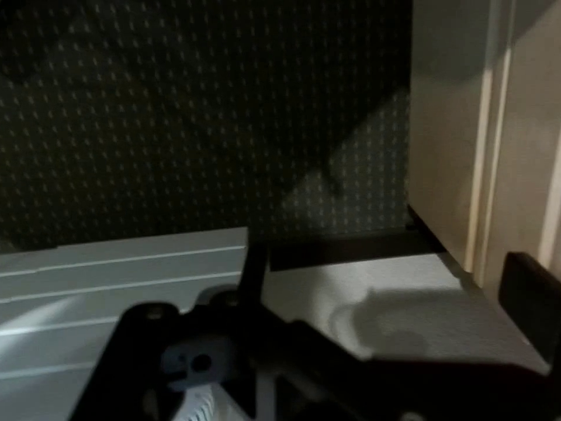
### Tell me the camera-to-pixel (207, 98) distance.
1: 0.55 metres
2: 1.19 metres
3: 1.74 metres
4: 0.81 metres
4

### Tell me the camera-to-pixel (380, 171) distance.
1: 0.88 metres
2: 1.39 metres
1

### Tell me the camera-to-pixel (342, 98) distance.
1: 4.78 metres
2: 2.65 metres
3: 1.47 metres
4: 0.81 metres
4

